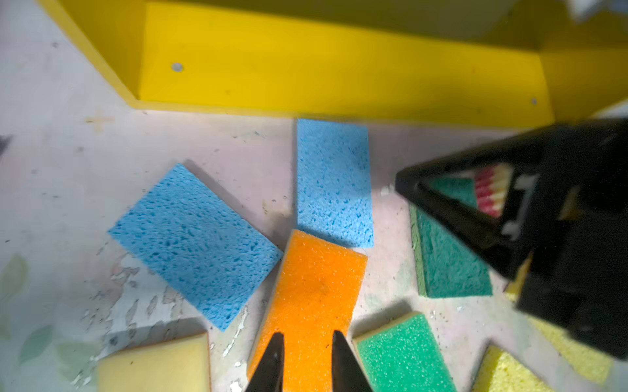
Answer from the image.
Q1. To help someone find the blue sponge at (180, 230), should I tell them to look right of the dark green scouring sponge at (452, 272) in the image?
Options: no | yes
A1. no

Q2. In a mirror-image copy of this photo, is the blue sponge at (180, 230) to the right or left of the dark green scouring sponge at (452, 272)?
Options: right | left
A2. right

